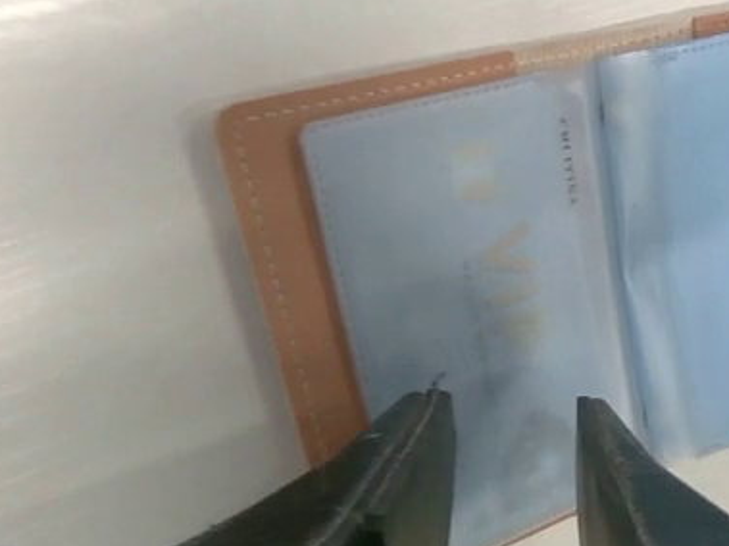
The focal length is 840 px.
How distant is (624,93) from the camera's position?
0.169 m

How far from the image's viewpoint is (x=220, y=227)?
154 mm

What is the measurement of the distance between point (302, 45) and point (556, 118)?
5.2 cm

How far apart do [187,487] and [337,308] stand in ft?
0.140

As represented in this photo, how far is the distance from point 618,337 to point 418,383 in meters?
0.047

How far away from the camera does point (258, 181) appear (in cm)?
15.4

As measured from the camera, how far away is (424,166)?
0.531 feet

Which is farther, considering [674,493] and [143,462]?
[143,462]

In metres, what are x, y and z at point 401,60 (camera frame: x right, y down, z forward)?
(0.007, -0.039, 0.158)

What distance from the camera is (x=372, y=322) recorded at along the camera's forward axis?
0.164 metres

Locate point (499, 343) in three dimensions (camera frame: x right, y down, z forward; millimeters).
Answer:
(28, 15, 173)

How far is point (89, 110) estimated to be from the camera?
0.475 ft

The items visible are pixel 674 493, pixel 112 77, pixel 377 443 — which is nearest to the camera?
pixel 674 493

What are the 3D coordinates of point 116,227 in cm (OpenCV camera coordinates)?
(-4.0, -0.7, 14.9)

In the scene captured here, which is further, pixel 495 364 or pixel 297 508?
pixel 495 364

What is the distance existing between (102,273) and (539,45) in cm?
9.1

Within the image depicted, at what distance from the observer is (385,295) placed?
16.5 centimetres

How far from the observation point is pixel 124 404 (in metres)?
0.155

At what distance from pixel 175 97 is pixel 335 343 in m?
0.051

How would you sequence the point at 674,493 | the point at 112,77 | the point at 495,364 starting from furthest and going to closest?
the point at 495,364 → the point at 112,77 → the point at 674,493

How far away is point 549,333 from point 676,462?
2.07 inches

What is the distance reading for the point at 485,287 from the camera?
16.9cm
